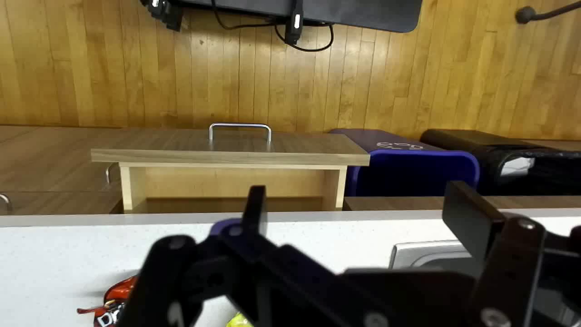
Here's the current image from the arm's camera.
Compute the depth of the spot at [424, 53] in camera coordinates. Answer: About 1.30 m from the camera.
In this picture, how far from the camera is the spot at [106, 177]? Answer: It's 0.69 m away.
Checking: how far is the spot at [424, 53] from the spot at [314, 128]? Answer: Roughly 0.52 m in a straight line.
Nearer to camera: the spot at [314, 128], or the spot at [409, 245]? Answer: I'd say the spot at [409, 245].
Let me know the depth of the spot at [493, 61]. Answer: Somewhere near 1.35 m.
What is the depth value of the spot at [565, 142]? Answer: Looks like 1.42 m.
